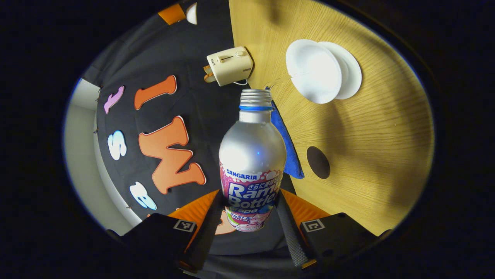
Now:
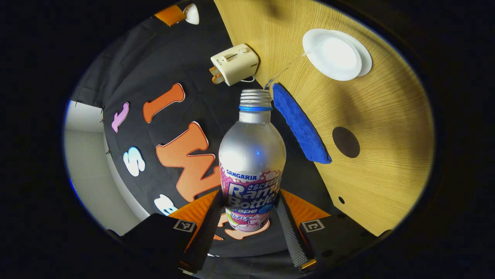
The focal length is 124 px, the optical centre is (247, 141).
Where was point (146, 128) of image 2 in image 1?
[134, 115]
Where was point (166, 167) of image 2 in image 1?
[146, 156]
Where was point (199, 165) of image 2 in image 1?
[176, 159]
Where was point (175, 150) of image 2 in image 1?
[156, 141]
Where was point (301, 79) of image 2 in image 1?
[286, 92]
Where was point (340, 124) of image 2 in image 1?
[314, 144]
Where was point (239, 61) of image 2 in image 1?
[233, 63]
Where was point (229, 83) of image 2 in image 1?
[220, 84]
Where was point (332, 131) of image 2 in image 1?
[307, 149]
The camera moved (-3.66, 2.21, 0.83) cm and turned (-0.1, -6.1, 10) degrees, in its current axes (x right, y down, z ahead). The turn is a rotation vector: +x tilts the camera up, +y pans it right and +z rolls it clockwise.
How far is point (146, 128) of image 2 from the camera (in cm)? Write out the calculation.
Same point in image 1: (134, 115)
Lens distortion: too large to triangulate
Depth ~ 52.8 cm
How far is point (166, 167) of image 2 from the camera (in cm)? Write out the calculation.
Same point in image 1: (146, 156)
Lens distortion: too large to triangulate
Depth ~ 52.5 cm
